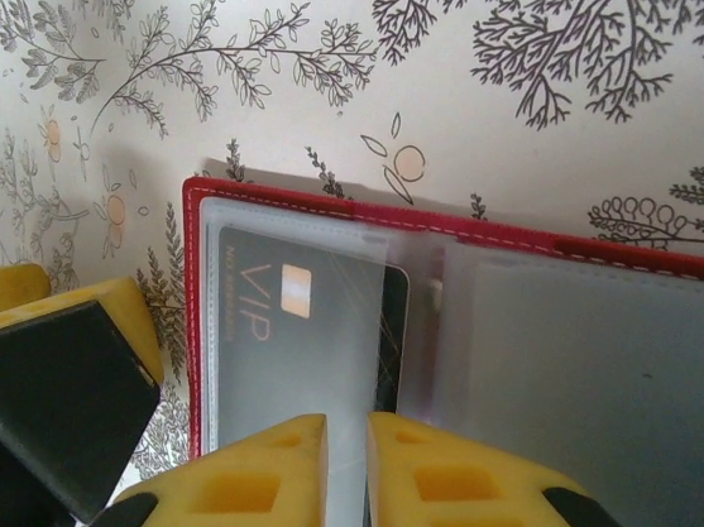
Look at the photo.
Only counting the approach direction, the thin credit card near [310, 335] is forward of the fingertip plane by 3 cm.
